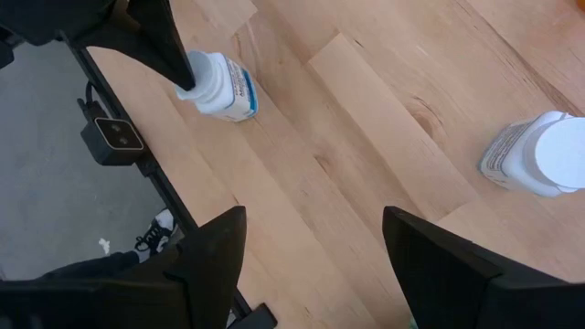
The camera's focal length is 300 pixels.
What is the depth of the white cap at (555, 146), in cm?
16.5
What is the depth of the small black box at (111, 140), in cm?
31.1
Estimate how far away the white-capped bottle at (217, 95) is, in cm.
26.0
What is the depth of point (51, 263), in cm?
152.4
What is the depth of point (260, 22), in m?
0.307
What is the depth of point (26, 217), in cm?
158.5
